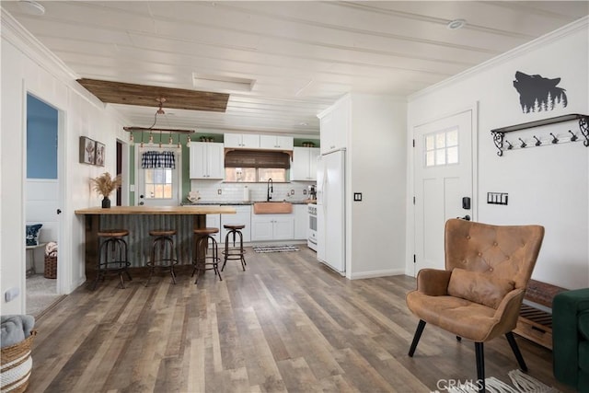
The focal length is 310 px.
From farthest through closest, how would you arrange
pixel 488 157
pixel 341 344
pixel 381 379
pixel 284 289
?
pixel 284 289 > pixel 488 157 > pixel 341 344 > pixel 381 379

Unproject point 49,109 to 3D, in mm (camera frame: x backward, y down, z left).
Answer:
(-4562, -1257, 3565)

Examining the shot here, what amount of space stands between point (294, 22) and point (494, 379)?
287 centimetres

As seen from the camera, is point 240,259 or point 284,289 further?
point 240,259

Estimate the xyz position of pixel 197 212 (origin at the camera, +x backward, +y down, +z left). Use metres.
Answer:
(-4.30, 0.21, 1.33)

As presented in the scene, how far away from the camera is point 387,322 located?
113 inches

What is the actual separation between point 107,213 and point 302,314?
282 cm

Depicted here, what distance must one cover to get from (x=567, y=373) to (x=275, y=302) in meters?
2.40

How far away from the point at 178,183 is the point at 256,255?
255cm

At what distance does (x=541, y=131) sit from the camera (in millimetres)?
2730

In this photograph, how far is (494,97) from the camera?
3199 millimetres

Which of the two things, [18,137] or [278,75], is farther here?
[278,75]

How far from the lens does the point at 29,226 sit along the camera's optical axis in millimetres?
4289

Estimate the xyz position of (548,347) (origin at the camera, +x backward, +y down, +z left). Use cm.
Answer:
(-230, 111, -187)

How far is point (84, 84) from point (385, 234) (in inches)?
171

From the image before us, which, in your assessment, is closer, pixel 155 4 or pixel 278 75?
pixel 155 4

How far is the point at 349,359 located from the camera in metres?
2.25

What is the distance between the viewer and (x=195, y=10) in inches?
90.3

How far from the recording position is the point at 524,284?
2043 millimetres

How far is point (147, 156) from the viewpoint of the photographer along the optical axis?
6594 mm

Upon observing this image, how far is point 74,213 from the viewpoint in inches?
149

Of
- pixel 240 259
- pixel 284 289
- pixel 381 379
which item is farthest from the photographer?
pixel 240 259

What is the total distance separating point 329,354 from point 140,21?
115 inches
